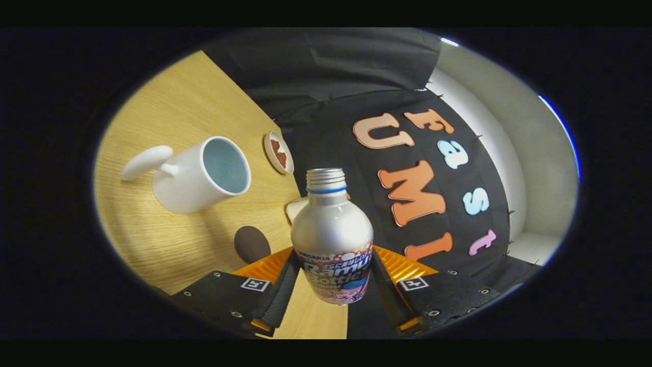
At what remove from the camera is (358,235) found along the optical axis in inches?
4.20

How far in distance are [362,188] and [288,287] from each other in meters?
0.672

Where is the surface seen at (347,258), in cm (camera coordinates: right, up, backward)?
(1.1, -5.3, -10.4)

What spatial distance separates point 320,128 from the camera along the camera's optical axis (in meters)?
0.813

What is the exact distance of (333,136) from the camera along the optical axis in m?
0.797

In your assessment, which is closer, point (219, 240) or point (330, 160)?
point (219, 240)

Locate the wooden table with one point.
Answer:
[178,107]

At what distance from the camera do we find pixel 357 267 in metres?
0.111

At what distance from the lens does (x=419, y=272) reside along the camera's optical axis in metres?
0.086

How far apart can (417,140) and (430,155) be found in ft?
0.346

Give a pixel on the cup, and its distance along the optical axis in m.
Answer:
(201, 173), 0.092 m

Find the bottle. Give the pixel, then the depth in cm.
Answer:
(332, 234), 10.2 cm

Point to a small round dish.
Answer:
(278, 152)

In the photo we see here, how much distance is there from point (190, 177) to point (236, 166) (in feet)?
0.210

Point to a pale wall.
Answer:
[530,148]

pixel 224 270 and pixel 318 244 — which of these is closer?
pixel 318 244

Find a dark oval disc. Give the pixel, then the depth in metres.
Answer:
(251, 243), 0.252 metres

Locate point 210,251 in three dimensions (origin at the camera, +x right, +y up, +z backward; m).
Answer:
(-0.147, -0.084, -0.149)

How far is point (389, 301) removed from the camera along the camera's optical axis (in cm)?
7.4

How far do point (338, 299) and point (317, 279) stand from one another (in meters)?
0.038

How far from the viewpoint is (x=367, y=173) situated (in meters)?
0.746

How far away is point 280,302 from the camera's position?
72 millimetres

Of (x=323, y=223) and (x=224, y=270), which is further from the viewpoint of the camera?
(x=224, y=270)
